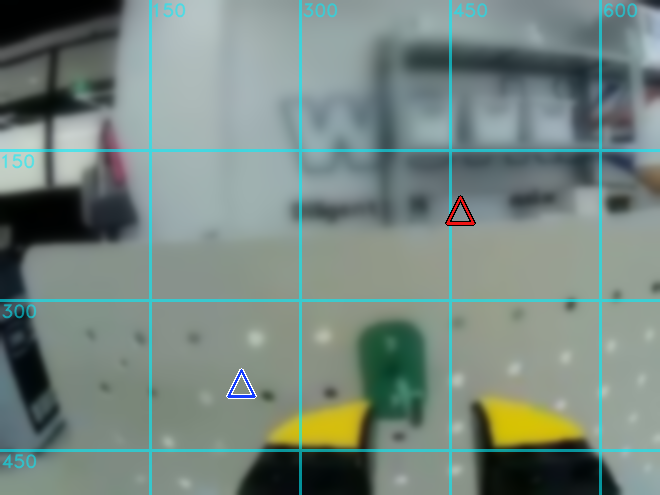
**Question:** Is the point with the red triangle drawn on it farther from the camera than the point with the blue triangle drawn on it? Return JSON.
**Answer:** {"estimate": true}

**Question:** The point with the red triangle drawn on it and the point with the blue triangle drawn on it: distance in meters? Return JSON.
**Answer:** {"estimate_m": 2.03}

